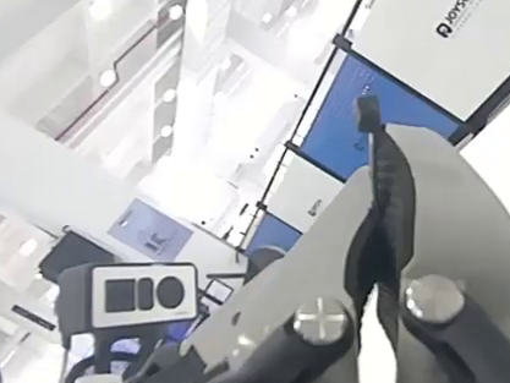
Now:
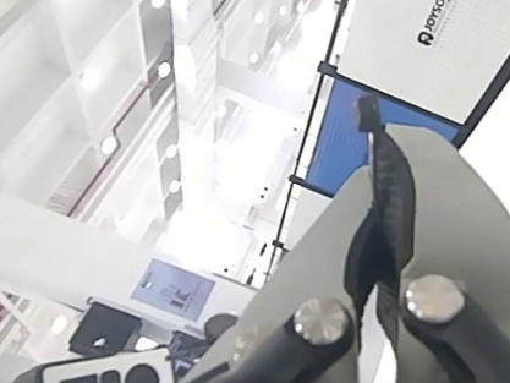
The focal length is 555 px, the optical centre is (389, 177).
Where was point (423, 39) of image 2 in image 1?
[442, 31]
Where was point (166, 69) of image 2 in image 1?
[178, 12]
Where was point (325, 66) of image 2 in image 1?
[340, 40]
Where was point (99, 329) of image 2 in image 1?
[72, 258]
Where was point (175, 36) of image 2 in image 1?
out of view
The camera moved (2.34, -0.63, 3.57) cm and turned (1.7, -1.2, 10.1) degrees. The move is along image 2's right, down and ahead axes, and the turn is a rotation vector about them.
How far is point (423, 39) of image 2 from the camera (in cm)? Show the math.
Match in image 1: (442, 31)
Lens distortion: small
With the camera's turn undone = (442, 31) rotated by (-1.7, 1.2, -10.1) degrees = (428, 40)
Shift in x = 428 - 423 = 5 px, too small to triangulate
Depth ~ 306.3 cm
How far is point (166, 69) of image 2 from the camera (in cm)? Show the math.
Match in image 1: (178, 12)
Lens distortion: small
With the camera's turn undone = (178, 12) rotated by (-1.7, 1.2, -10.1) degrees = (169, 69)
Shift in x = 169 - 166 = 3 px, too small to triangulate
Depth ~ 866.4 cm
